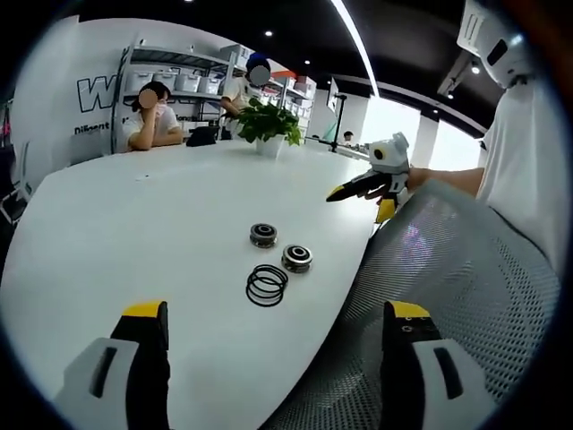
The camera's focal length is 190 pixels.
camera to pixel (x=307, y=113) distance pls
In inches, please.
About 177.3 in.

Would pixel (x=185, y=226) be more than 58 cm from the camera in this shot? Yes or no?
No.

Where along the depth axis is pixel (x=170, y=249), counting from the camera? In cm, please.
About 23.3 cm.

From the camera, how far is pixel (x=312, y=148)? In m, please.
About 1.816 m.

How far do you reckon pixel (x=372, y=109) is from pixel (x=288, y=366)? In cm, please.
About 634.3 cm.

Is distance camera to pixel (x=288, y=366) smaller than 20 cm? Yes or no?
Yes.

